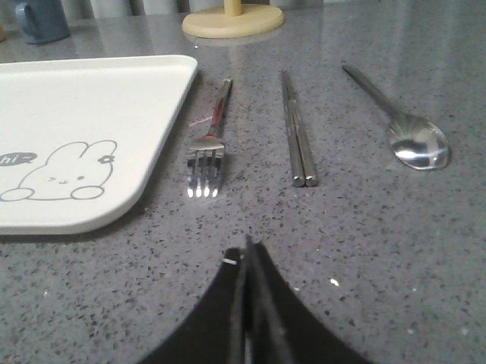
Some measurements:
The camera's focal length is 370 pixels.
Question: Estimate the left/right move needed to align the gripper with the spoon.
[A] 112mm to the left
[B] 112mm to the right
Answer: [B]

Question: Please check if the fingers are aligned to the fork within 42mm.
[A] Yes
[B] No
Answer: [A]

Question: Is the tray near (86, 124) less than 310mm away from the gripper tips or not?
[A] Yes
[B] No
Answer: [A]

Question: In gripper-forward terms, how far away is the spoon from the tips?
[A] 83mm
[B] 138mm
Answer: [B]

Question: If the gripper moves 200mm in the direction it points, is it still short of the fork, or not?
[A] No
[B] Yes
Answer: [A]

